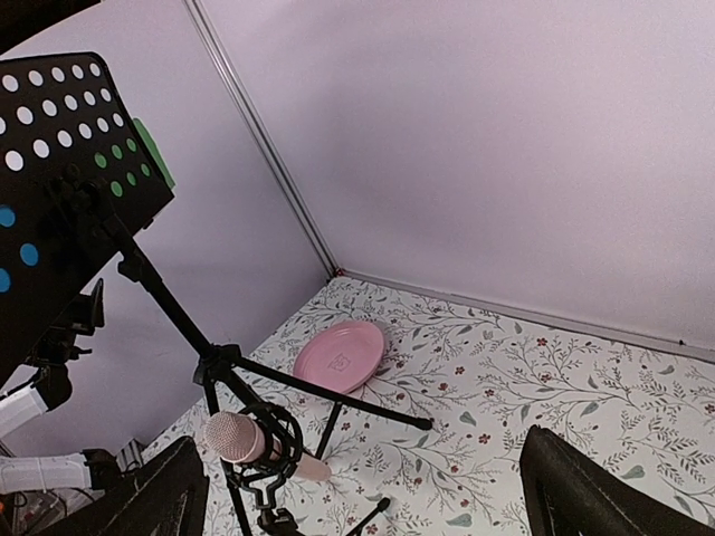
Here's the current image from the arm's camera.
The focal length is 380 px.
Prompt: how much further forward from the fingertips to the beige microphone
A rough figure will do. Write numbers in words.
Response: Six inches.

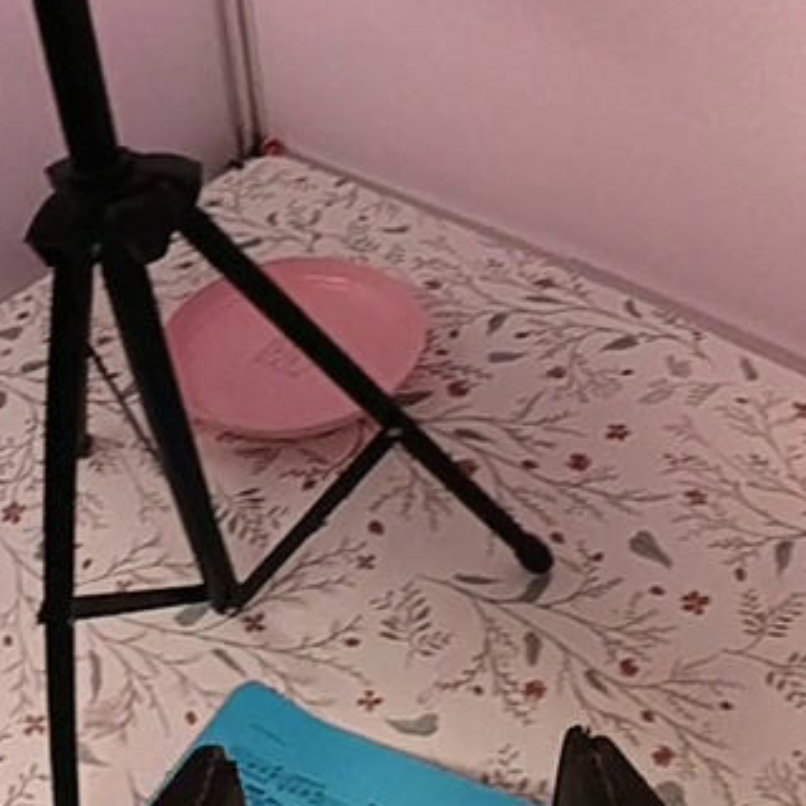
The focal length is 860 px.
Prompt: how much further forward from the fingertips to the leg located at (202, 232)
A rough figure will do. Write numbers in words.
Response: Nine inches.

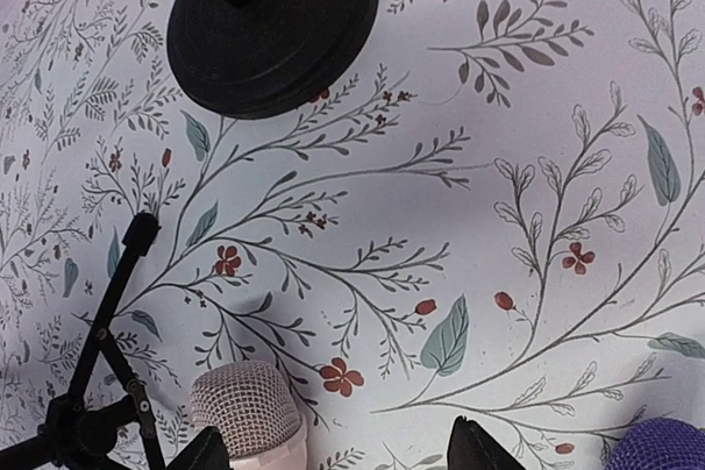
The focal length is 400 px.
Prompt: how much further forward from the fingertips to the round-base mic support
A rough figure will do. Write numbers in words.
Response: Five inches.

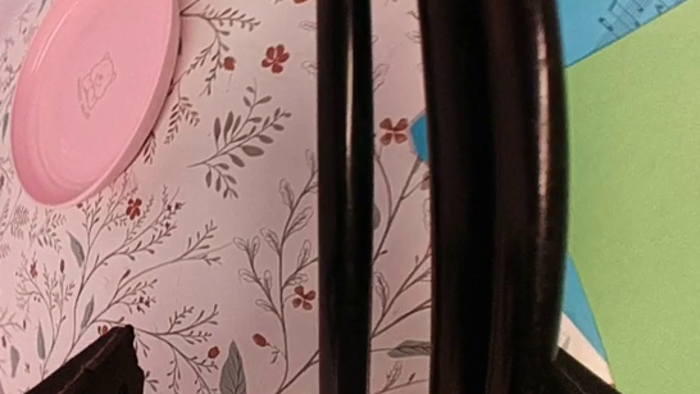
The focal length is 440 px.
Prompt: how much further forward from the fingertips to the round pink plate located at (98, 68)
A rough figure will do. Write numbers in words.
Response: Nine inches.

